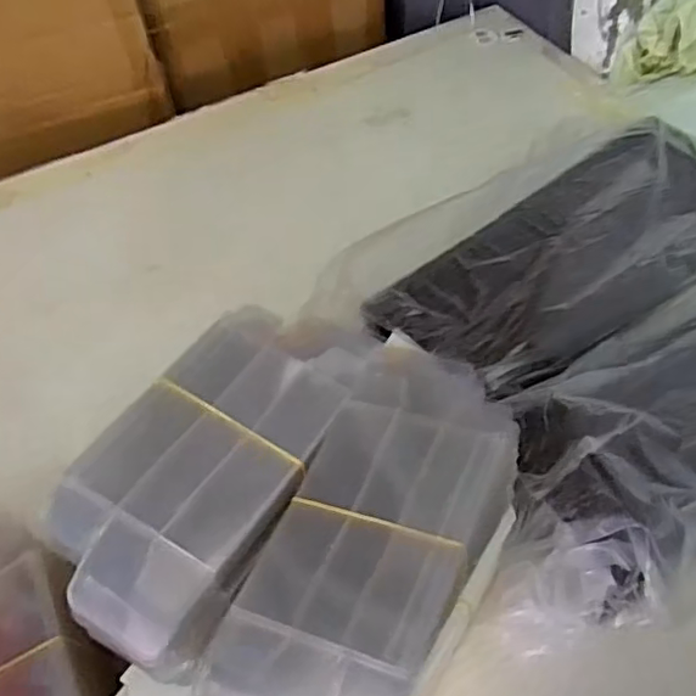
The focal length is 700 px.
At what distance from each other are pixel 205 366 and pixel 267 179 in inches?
10.98

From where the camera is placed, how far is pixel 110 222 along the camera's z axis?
612 millimetres

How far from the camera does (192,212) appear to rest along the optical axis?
23.87 inches

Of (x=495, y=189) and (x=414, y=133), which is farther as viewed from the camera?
(x=414, y=133)

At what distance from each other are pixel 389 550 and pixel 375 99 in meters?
0.49

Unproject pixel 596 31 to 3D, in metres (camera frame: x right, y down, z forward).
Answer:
(0.240, -0.303, 0.680)

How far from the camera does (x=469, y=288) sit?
45.6 cm

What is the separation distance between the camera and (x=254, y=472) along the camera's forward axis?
1.141 feet

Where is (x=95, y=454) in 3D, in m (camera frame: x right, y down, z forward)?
(-0.118, 0.052, 0.347)

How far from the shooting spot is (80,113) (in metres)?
0.76

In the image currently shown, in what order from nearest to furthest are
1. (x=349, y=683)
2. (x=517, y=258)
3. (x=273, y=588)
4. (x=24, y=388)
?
(x=349, y=683), (x=273, y=588), (x=517, y=258), (x=24, y=388)

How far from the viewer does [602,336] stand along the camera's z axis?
42.0 cm

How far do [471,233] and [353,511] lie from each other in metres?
0.25

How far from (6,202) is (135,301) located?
17.1cm

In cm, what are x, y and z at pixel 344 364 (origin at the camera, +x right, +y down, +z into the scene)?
(-0.1, 1.0, 38.6)

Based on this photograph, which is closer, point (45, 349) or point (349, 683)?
point (349, 683)

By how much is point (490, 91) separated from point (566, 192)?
205 mm

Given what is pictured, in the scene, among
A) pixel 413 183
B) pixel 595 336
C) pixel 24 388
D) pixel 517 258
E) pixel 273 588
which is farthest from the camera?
pixel 413 183

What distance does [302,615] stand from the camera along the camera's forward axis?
0.30 m

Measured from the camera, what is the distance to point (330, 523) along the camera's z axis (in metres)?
0.32

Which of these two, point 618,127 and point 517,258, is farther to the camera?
point 618,127

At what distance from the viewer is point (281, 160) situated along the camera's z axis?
24.94 inches

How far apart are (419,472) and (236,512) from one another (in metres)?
0.09
